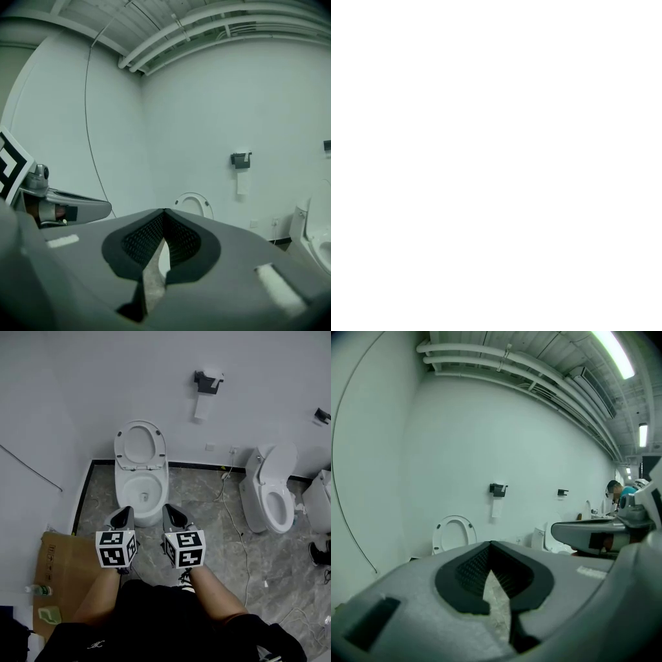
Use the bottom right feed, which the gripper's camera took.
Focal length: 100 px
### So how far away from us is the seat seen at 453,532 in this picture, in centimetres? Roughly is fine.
The camera is 75 cm from the seat seen at 453,532.

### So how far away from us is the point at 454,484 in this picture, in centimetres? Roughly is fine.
The camera is 99 cm from the point at 454,484.

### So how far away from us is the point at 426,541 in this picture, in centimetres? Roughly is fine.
The camera is 95 cm from the point at 426,541.

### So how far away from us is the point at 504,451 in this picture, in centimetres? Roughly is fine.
The camera is 111 cm from the point at 504,451.

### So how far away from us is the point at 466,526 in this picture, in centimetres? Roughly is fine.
The camera is 79 cm from the point at 466,526.

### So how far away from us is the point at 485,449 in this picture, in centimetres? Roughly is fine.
The camera is 104 cm from the point at 485,449.

